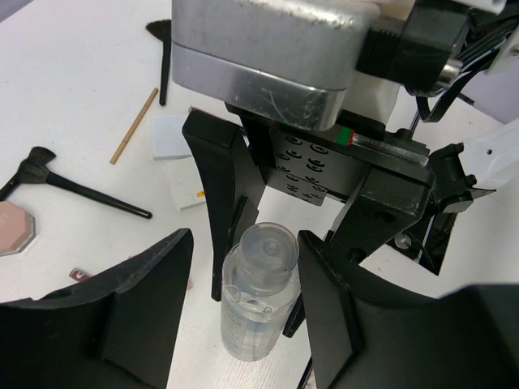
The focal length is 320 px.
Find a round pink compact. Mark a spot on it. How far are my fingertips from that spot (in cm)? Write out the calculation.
Where the fingertips would meet: at (244, 235), depth ≈ 14.9 cm
Round pink compact: at (17, 223), depth ≈ 39.1 cm
Forward = object depth − fingertip depth = 39.1 − 14.9 = 24.2 cm
Right of the fingertips ≈ -29.4 cm
Down from the fingertips ≈ 1.3 cm
Distance = √(forward² + right² + down²) = √(24.2² + (-29.4)² + 1.3²) = 38.1 cm
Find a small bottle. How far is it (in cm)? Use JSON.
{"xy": [260, 283], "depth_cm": 13.6}
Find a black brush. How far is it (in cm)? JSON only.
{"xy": [159, 28], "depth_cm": 56.9}
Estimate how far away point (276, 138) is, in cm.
12.7
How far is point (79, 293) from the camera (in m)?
0.07
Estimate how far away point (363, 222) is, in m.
0.12
